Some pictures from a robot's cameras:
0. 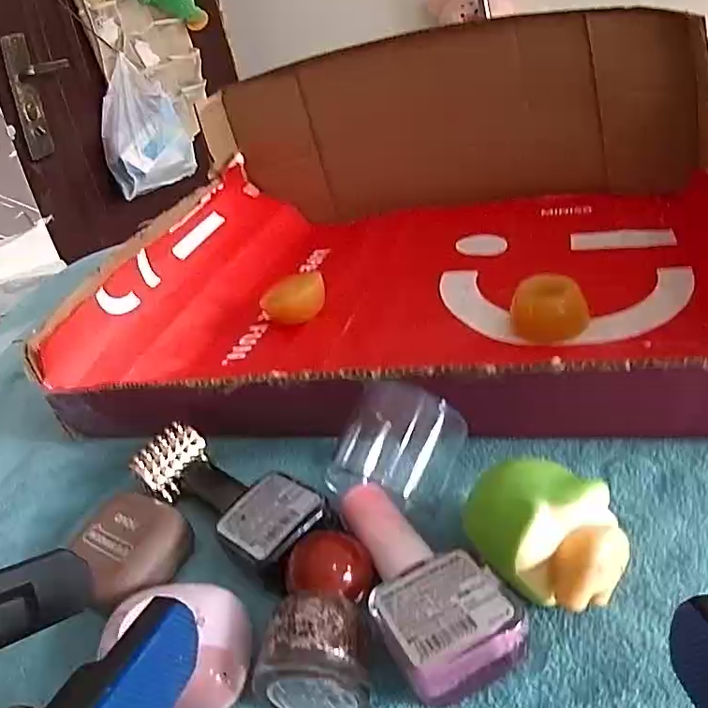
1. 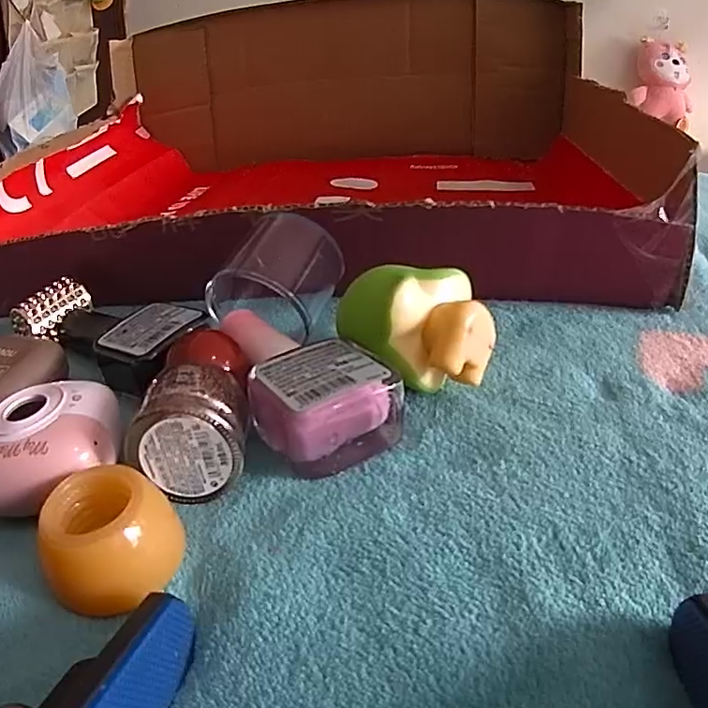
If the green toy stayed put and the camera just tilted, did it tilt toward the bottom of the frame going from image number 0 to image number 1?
Yes
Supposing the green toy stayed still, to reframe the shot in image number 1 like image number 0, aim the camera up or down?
Up
